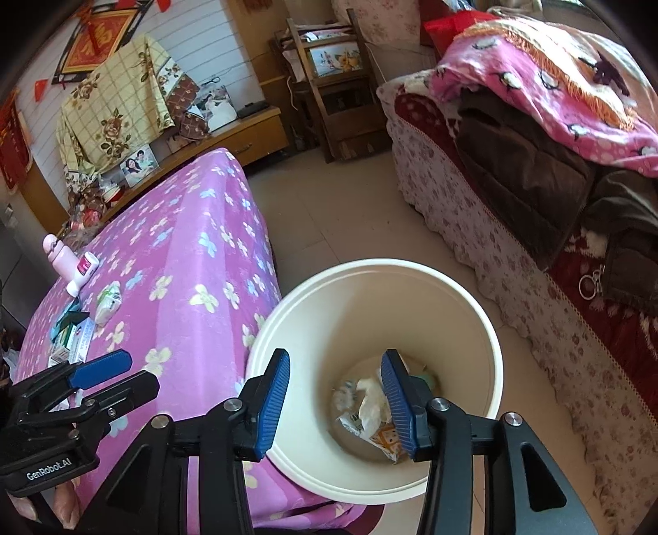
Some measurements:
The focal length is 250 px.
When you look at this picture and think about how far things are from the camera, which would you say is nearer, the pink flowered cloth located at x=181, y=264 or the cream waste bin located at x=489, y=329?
The cream waste bin
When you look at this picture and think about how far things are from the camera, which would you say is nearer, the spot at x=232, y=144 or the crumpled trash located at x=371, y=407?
The crumpled trash located at x=371, y=407
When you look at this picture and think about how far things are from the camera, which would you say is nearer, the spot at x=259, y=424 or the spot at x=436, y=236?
The spot at x=259, y=424
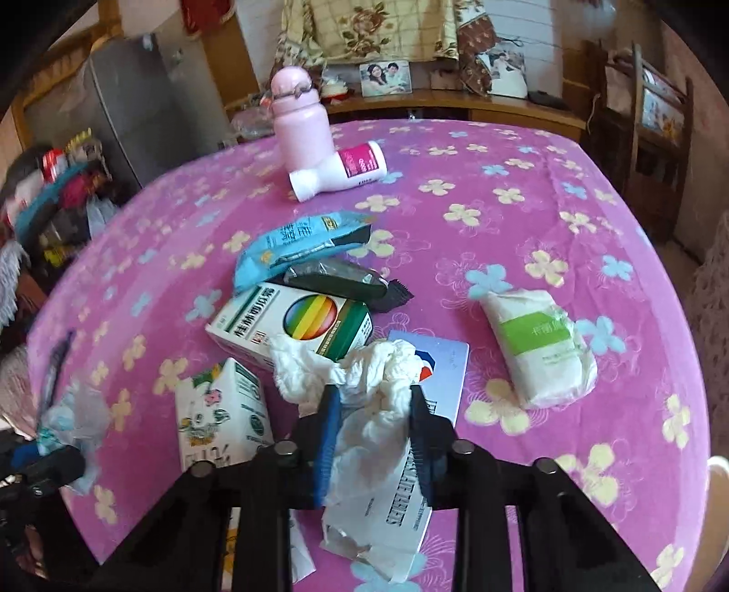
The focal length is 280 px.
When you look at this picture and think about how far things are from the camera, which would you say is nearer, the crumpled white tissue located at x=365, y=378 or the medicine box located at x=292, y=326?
The crumpled white tissue
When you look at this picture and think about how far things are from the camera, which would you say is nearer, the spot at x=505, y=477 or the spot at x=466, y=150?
The spot at x=505, y=477
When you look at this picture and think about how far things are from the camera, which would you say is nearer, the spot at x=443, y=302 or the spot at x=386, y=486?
The spot at x=386, y=486
